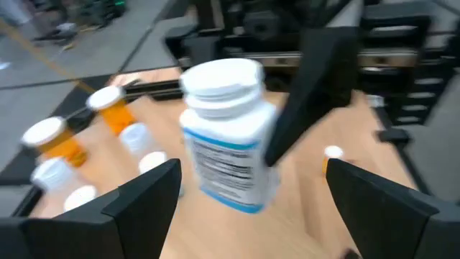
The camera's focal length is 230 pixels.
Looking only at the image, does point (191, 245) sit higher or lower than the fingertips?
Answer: Point (191, 245) is lower in the image.
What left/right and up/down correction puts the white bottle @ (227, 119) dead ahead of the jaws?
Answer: 0.012 meters to the left and 0.023 meters up in the tool frame.
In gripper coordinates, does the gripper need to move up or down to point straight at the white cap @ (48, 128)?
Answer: To aim directly at the white cap @ (48, 128), the end effector must shift, in its own frame, down.
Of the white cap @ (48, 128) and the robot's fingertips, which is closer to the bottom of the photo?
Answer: The robot's fingertips are nearer the bottom of the photo than the white cap @ (48, 128).
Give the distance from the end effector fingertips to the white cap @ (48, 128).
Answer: 0.310 meters in a straight line.
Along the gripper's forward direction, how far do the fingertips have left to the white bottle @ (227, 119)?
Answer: Approximately 0.012 meters.
